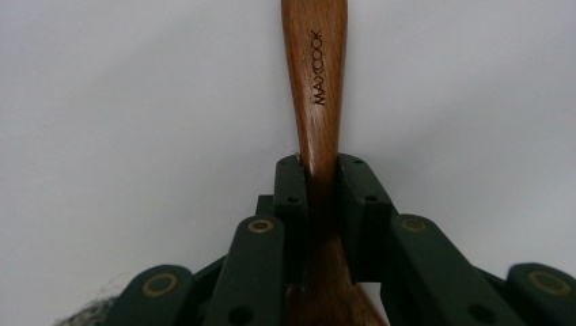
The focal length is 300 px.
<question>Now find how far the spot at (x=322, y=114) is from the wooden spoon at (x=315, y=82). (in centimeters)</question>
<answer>1 cm</answer>
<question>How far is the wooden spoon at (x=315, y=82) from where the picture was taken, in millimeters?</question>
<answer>88 mm</answer>
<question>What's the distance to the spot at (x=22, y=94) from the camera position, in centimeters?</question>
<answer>11 cm</answer>
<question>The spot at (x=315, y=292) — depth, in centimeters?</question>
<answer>9 cm</answer>
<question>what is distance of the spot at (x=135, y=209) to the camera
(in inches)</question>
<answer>4 in</answer>
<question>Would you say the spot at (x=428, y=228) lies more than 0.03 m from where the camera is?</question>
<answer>Yes</answer>
